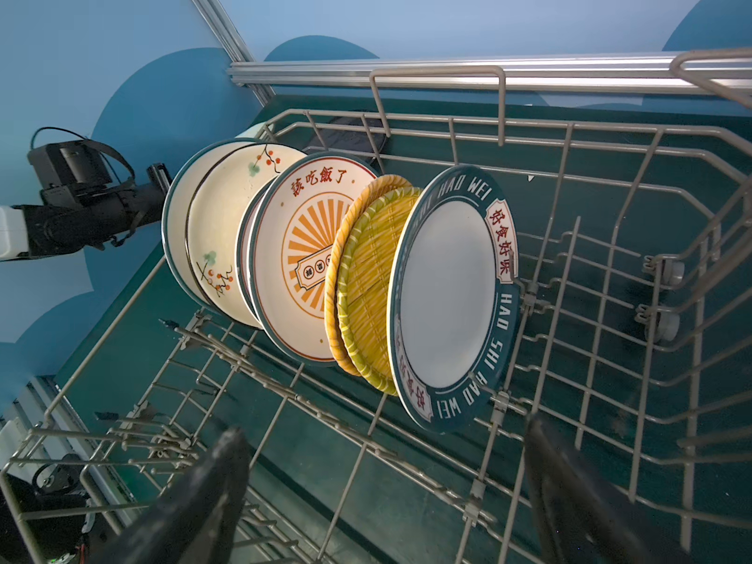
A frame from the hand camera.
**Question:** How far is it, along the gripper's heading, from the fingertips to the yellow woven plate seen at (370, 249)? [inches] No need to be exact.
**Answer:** Around 7in to go.

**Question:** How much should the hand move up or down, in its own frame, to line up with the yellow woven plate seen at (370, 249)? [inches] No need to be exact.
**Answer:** It's 1in down.

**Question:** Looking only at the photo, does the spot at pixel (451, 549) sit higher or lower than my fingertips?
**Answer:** The spot at pixel (451, 549) is lower in the photo.

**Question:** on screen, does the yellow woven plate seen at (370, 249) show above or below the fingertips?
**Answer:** In the frame, the yellow woven plate seen at (370, 249) is above the fingertips.

